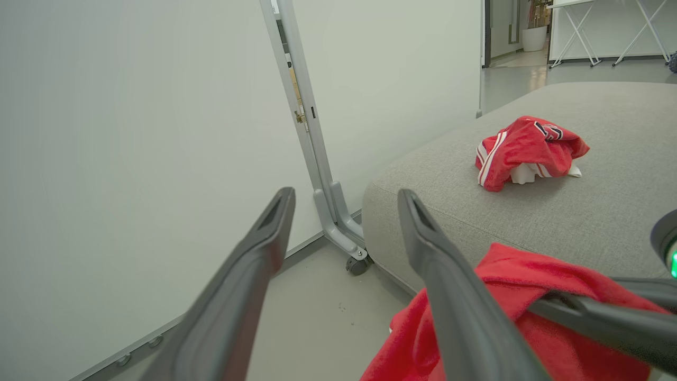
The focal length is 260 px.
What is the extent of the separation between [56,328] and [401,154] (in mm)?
1132

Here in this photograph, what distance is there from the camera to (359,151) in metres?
0.93

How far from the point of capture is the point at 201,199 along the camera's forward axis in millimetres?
669

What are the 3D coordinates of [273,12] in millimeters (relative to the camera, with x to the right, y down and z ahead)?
(-170, -443, 663)

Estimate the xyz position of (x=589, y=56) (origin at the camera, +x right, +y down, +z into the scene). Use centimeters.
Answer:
(301.7, -152.0, 294.9)

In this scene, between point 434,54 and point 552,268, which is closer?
point 552,268

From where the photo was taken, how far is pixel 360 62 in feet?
2.77

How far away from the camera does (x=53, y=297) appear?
530mm

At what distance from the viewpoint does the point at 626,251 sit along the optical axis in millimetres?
306

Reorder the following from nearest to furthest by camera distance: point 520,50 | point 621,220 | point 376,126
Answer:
point 621,220
point 376,126
point 520,50

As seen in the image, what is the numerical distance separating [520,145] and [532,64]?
442.5 cm

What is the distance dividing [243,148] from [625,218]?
76.1cm

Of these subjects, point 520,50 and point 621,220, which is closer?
point 621,220

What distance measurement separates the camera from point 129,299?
623 mm

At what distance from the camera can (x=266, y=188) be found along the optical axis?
76.7cm

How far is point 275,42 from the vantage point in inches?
26.96

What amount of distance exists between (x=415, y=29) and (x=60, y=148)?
1078 mm

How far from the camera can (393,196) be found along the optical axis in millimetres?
570

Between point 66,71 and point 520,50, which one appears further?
point 520,50

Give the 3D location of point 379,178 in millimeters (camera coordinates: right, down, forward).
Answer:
(101, -12, 645)

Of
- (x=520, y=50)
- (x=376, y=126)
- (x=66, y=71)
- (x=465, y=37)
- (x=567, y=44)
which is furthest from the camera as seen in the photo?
(x=520, y=50)

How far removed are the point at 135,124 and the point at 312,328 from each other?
649mm

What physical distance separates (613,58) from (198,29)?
434.9 cm
